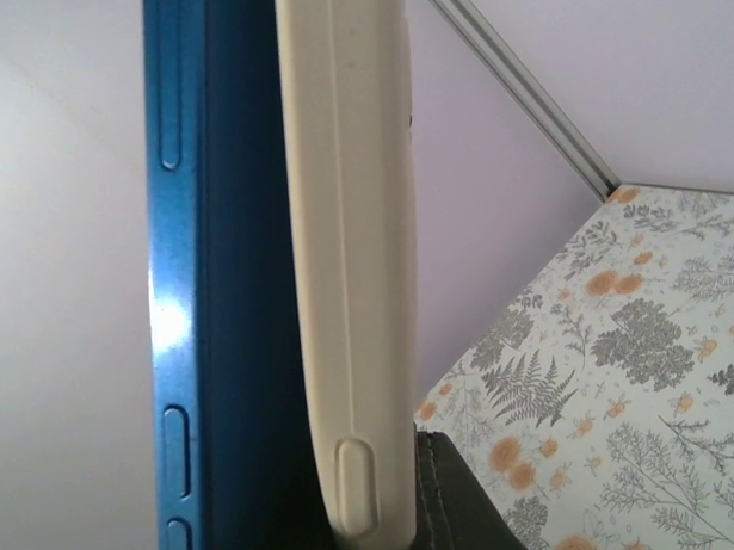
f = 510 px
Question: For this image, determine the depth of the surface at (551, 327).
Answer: 63.4 cm

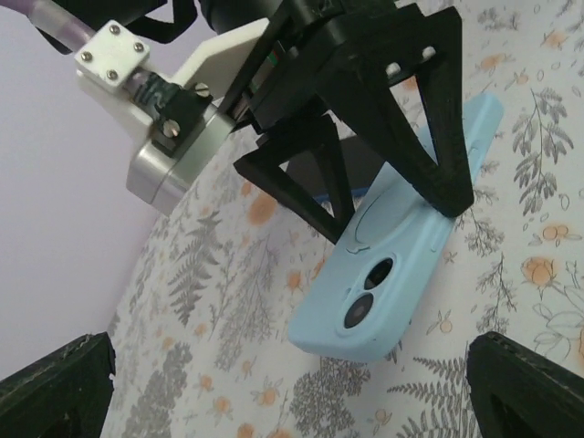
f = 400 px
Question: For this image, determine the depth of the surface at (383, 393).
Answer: 26.9 cm

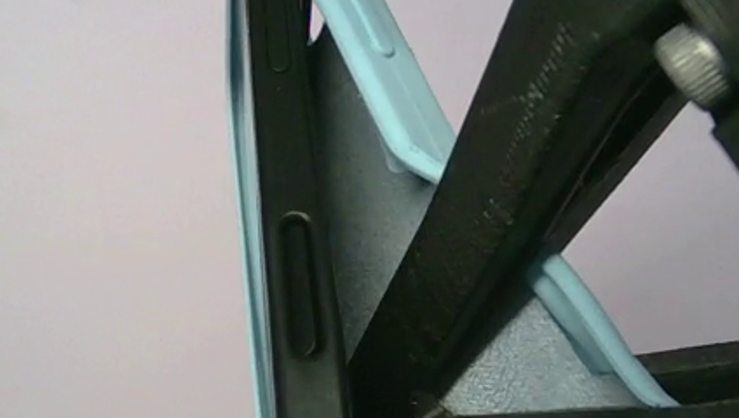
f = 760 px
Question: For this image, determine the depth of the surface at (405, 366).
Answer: 9.0 cm

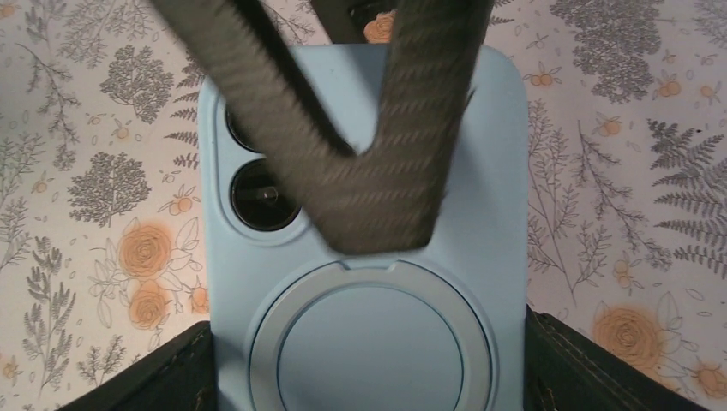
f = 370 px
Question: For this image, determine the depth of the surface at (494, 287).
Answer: 8.4 cm

